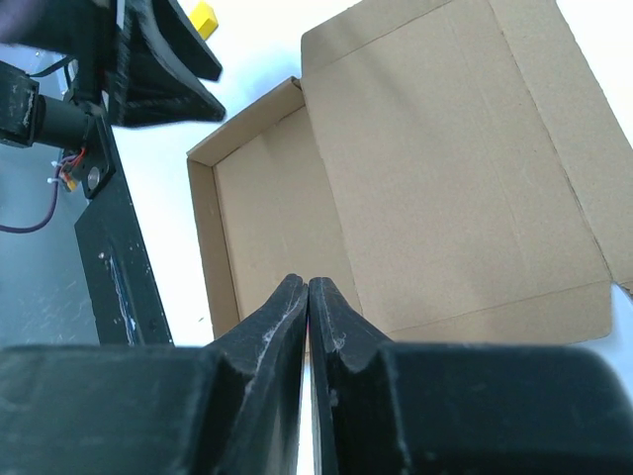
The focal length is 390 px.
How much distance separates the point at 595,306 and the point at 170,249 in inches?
14.45

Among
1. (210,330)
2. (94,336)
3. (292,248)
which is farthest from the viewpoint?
(94,336)

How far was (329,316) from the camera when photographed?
9.8cm

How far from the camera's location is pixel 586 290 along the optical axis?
0.20 metres

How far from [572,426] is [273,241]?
304mm

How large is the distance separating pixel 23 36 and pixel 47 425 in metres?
0.27

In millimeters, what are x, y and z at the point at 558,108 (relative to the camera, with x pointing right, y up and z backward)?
(136, 70, -214)

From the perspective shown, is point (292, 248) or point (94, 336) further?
point (94, 336)

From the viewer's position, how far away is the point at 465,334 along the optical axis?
8.43 inches

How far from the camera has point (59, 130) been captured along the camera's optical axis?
0.50m

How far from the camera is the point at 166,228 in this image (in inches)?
16.53

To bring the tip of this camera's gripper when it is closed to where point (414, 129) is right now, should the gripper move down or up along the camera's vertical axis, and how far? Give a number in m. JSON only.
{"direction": "up", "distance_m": 0.086}

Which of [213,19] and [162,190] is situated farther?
[162,190]

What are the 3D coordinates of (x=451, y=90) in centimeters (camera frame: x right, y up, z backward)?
(8.8, 9.2, -24.6)

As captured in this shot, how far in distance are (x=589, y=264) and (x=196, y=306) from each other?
320 mm

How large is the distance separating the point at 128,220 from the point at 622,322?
1.537 ft

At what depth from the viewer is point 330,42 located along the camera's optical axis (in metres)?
0.28

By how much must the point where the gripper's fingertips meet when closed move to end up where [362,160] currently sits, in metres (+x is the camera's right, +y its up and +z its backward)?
(0.034, 0.067, -0.107)

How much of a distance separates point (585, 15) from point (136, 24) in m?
0.25

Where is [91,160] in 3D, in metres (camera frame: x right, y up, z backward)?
(-0.301, 0.100, -0.520)

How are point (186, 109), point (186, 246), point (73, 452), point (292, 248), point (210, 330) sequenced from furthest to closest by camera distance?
point (186, 246)
point (210, 330)
point (292, 248)
point (186, 109)
point (73, 452)

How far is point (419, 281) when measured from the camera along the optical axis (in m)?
0.23

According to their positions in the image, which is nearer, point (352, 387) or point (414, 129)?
point (352, 387)

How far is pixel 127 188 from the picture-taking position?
0.47 meters

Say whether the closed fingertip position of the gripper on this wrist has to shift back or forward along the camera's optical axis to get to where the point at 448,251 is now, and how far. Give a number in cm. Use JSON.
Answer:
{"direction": "forward", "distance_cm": 7.7}

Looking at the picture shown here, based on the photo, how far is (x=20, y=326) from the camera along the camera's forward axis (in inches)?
25.00

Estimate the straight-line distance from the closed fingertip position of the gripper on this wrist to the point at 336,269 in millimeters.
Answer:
140
